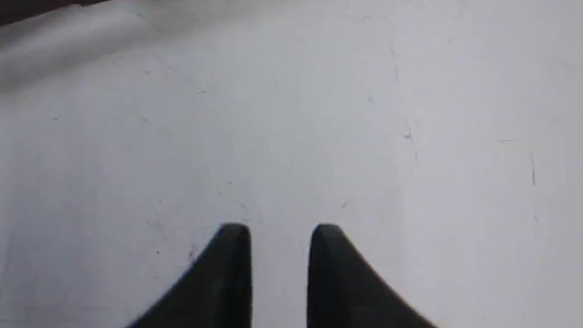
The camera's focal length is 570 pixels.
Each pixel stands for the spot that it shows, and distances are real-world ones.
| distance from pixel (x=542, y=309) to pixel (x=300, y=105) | 128 mm |
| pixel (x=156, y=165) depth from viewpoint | 241 mm |
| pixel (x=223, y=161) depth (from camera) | 240 mm |
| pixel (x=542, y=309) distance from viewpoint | 239 mm |
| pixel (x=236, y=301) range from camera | 92 mm |
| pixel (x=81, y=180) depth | 242 mm |
